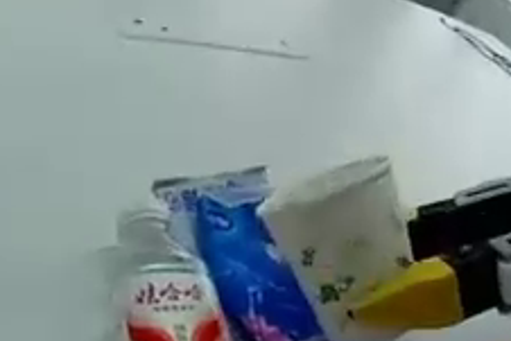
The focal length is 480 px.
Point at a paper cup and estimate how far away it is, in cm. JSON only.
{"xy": [338, 226], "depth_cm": 20.0}
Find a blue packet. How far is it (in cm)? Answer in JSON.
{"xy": [261, 296], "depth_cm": 27.9}
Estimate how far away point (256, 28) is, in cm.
68.8
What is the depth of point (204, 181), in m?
0.340
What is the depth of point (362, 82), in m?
0.703
